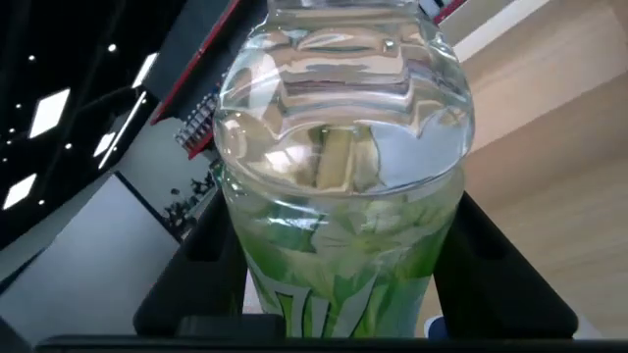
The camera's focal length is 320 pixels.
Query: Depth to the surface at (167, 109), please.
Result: 216.7 centimetres.
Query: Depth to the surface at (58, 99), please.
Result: 302.8 centimetres.
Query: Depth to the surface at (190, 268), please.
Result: 7.8 centimetres.
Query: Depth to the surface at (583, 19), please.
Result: 33.9 centimetres.
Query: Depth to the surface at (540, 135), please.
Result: 39.7 centimetres.
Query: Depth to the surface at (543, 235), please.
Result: 30.4 centimetres.
